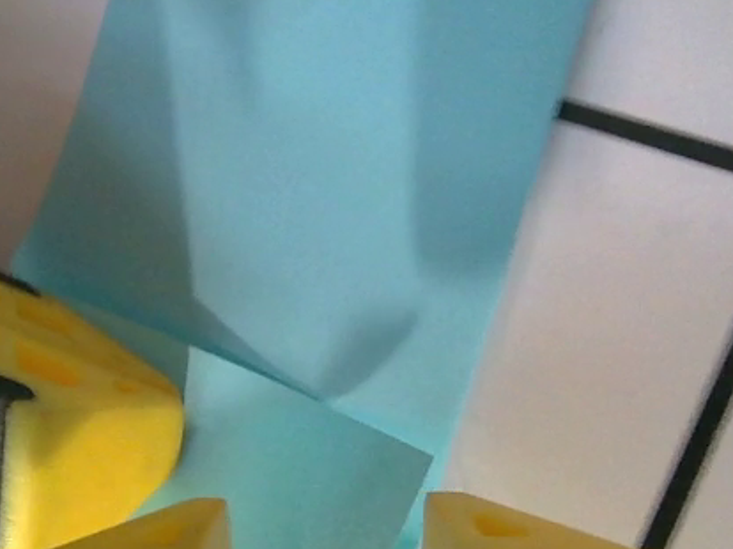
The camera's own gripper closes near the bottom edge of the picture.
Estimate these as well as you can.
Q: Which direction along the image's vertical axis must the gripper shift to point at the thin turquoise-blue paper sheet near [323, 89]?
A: It has to go up to point at the thin turquoise-blue paper sheet near [323, 89].
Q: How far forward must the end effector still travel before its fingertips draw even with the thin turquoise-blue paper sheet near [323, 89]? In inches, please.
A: 2.6 inches ahead.
